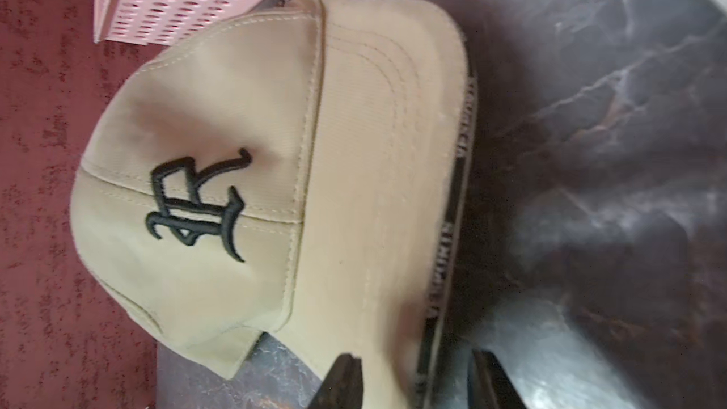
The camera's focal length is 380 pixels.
In this picture, how far from the camera is the tan cap at (270, 177)?
=> 15.4 cm.
Tell me how to nudge the arm so it's aiming right at the tan cap at (270, 177).
=> 5.7 cm left; 1.2 cm up.
